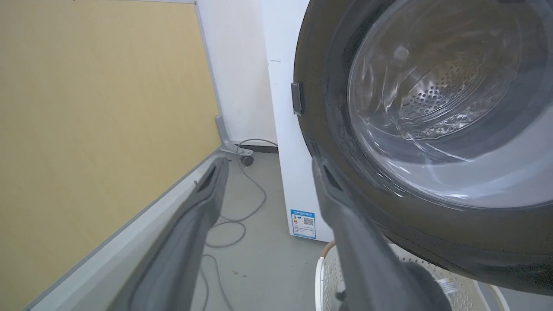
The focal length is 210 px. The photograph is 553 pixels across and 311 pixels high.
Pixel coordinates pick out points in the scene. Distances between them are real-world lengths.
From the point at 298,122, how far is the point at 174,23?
0.730 metres

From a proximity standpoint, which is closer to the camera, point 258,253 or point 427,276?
point 427,276

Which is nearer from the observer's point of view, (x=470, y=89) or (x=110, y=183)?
(x=470, y=89)

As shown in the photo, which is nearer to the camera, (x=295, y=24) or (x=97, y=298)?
(x=295, y=24)

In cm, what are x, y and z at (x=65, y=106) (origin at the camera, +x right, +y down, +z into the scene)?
(-56.4, -11.6, 54.8)

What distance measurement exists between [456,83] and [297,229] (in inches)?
20.32

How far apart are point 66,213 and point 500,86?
3.431 ft

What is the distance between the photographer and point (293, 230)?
646 mm

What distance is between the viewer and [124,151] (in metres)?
0.709

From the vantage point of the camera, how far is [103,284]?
0.630m

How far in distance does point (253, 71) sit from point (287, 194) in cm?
66.5

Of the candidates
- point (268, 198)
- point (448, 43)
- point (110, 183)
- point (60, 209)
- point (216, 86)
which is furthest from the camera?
point (216, 86)

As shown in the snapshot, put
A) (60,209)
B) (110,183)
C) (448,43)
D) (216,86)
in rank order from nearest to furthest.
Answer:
1. (448,43)
2. (60,209)
3. (110,183)
4. (216,86)

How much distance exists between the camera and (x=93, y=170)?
0.629 metres

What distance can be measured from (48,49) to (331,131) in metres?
0.716

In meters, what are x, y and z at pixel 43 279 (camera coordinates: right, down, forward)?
(-0.629, 0.355, 0.528)

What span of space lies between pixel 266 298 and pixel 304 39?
1.982 feet

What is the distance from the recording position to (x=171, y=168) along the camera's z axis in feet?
2.961

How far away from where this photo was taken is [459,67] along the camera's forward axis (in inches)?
13.76

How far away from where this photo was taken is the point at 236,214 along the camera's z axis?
2.694ft

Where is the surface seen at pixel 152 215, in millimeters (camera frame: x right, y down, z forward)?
(-487, 266, 838)

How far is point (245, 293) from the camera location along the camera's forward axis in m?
0.557

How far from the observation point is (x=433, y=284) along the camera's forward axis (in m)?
0.392
